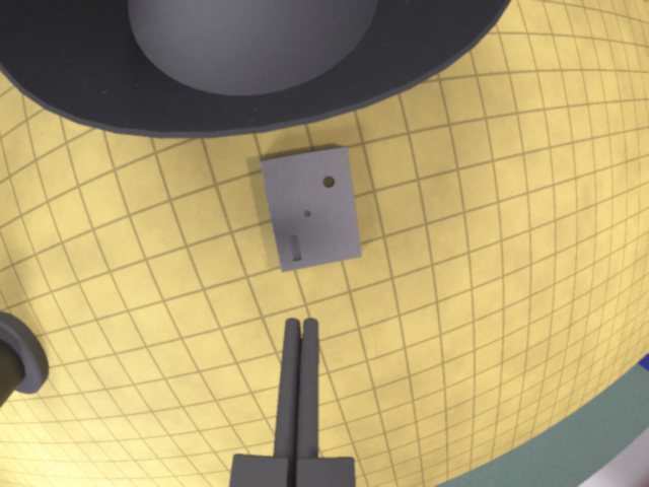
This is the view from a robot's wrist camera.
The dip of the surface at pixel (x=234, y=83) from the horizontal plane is 0°.
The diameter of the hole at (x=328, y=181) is 0.3 inches.
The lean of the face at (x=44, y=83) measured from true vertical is 6°.
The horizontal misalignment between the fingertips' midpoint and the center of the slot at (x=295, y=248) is 0.4 inches.
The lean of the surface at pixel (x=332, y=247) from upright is 90°.
